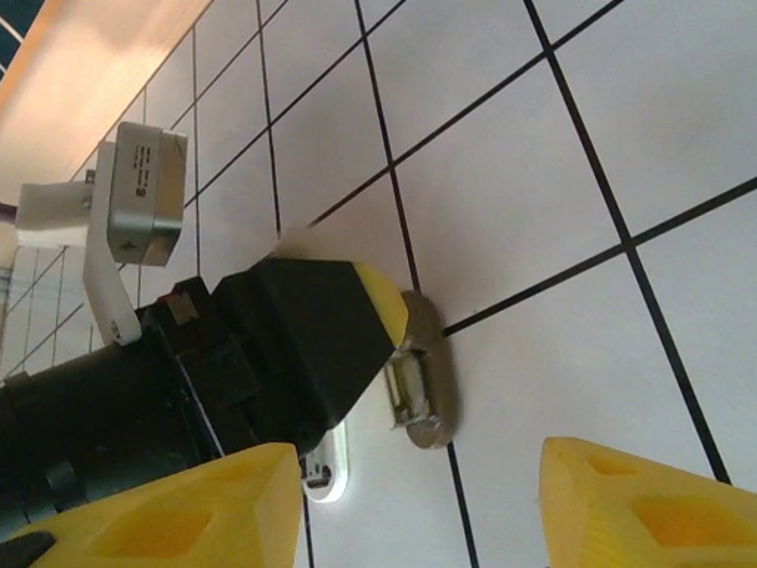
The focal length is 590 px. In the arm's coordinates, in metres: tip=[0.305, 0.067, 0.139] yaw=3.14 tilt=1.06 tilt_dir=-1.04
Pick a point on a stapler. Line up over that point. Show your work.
Stapler: at (420, 373)
Where the gripper would land: (698, 479)
Error right in the image ≈ -0.104 m
Error up in the image ≈ 0.047 m
Image right, in the arm's axes = (cos(yaw), sin(yaw)) = (cos(3.14), sin(3.14)) = (-1.000, 0.002)
Image up, in the arm's axes = (-sin(yaw), cos(yaw)) = (-0.002, -1.000)
Move = error right × image right + error up × image up = -0.104 × (-1.000, 0.002) + 0.047 × (-0.002, -1.000) = (0.104, -0.047) m
New position = tip + move = (0.305, 0.067) + (0.104, -0.047) = (0.409, 0.020) m
Distance to move = √(0.104² + (-0.047)²) = 0.114 m
Lined up before the move (within 0.02 m)? 0.114 ≥ 0.02, so no
